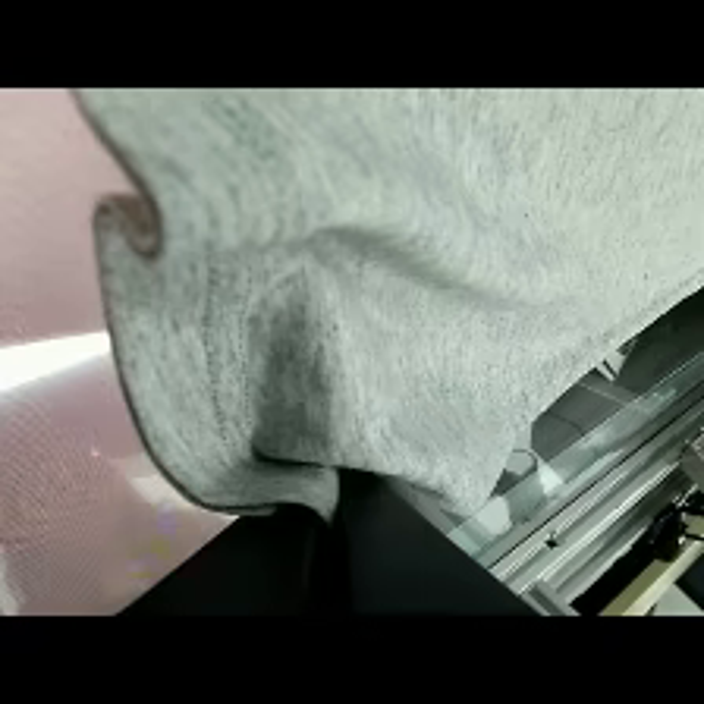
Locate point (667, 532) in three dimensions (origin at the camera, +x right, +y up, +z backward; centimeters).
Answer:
(28.7, -14.2, -63.7)

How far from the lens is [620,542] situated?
593 mm

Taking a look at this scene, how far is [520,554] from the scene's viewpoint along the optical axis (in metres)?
0.407

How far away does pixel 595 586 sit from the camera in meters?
0.602

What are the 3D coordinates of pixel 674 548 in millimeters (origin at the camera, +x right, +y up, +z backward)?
(299, -160, -653)

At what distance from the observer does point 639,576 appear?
662 mm

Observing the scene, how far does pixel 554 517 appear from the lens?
43.0 centimetres

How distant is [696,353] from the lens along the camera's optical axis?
1.349ft

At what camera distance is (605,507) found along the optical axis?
447mm

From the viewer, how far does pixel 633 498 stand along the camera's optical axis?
1.508ft

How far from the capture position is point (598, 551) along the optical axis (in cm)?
56.9

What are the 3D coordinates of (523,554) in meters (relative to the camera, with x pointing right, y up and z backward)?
(0.106, -0.103, -0.408)
